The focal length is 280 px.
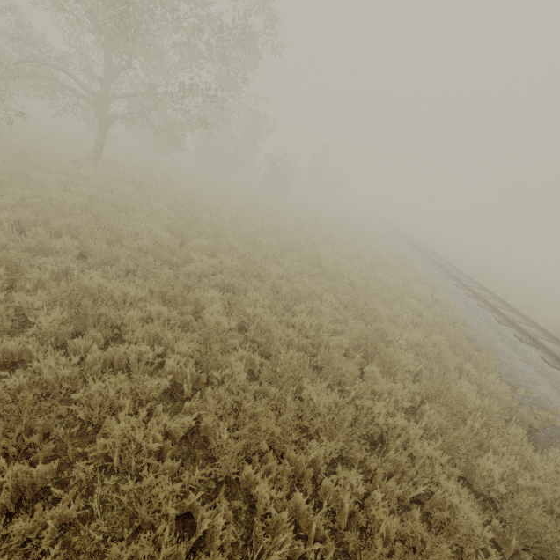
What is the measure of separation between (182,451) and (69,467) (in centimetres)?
112

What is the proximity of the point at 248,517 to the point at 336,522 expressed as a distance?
3.38 ft

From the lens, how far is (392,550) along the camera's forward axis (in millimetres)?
2990

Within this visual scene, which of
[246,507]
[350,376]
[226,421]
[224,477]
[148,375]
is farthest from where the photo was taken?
[350,376]

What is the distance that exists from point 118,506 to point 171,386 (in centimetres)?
157

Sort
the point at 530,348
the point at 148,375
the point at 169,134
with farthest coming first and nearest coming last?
the point at 169,134 → the point at 530,348 → the point at 148,375

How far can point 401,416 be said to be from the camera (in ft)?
15.0

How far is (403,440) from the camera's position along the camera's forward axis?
426 centimetres

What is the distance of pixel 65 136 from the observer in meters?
18.0

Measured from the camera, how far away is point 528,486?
13.2 ft

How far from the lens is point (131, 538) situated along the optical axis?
2.55 m

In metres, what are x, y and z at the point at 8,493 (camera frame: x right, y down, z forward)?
(-2.24, 1.76, 2.32)

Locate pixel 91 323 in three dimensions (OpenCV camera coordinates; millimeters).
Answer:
(-2988, 687, 4457)

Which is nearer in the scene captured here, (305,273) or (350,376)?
(350,376)

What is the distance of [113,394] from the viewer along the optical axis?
10.5ft

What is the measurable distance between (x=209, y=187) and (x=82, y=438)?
56.4 feet

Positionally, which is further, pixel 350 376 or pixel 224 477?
pixel 350 376

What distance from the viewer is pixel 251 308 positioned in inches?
222

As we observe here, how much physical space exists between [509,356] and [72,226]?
1188cm

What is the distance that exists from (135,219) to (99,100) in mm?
8202

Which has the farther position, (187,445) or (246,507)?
(187,445)

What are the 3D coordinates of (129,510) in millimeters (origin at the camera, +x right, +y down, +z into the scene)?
(-1419, 2176, 2665)

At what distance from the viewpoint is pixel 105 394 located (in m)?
3.20
